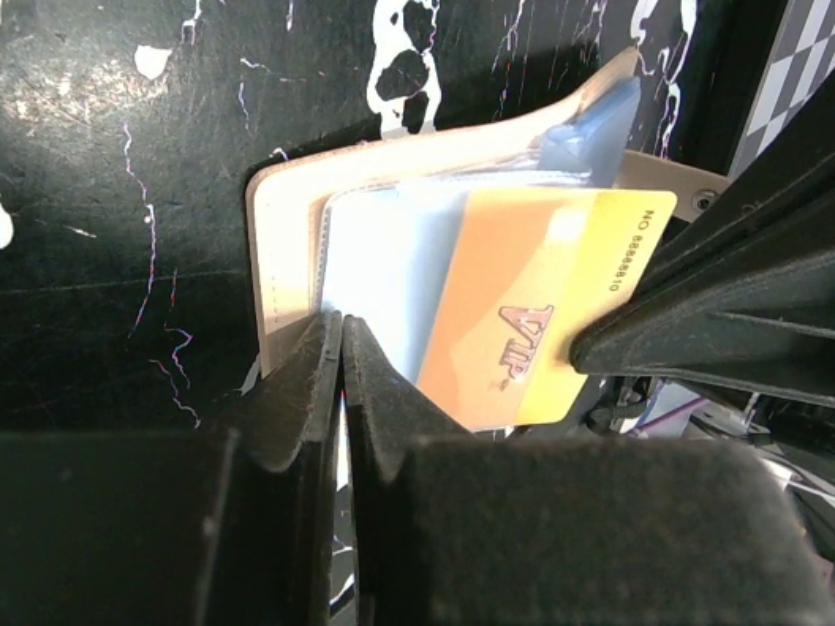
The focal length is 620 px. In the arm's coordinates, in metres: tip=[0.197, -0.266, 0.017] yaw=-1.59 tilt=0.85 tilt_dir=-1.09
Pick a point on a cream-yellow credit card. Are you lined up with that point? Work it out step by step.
Cream-yellow credit card: pixel (546, 258)
Where the gripper would land, going straight down: (324, 317)
Gap right in the picture ≈ 0.041 m
Gap up in the picture ≈ 0.015 m
Picture right, in the arm's axes = (cos(yaw), sin(yaw)) = (cos(-1.59), sin(-1.59)) = (-0.019, -1.000)
Picture up, in the arm's axes = (-sin(yaw), cos(yaw)) = (1.000, -0.019)
Move = gap right × picture right + gap up × picture up = 0.041 × (-0.019, -1.000) + 0.015 × (1.000, -0.019) = (0.014, -0.041) m
Target = tip + move = (0.197, -0.266) + (0.014, -0.041) = (0.211, -0.307) m
Length of the move = √(0.014² + (-0.041)²) = 0.043 m
Lined up (within 0.02 m)? 0.043 ≥ 0.02, so no
